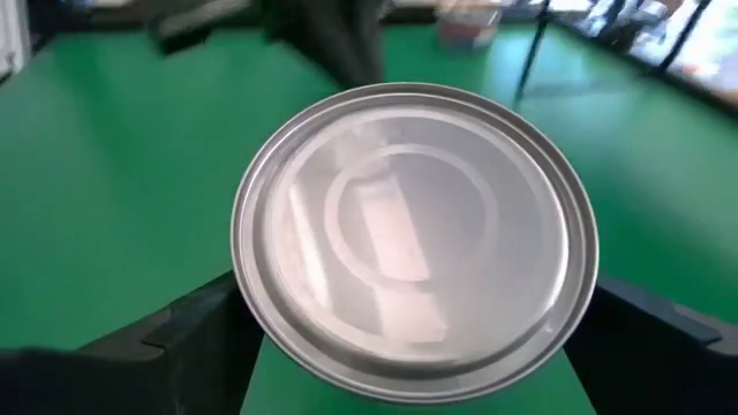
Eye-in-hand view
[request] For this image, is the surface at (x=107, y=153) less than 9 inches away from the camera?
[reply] no
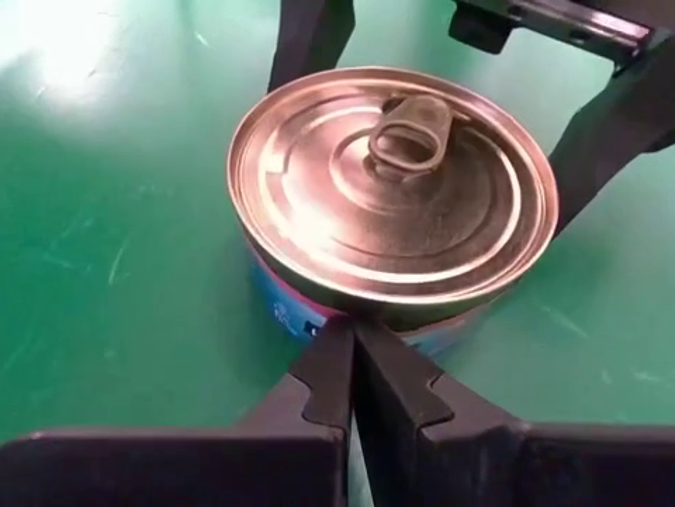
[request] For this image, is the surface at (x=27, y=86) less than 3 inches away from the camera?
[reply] no
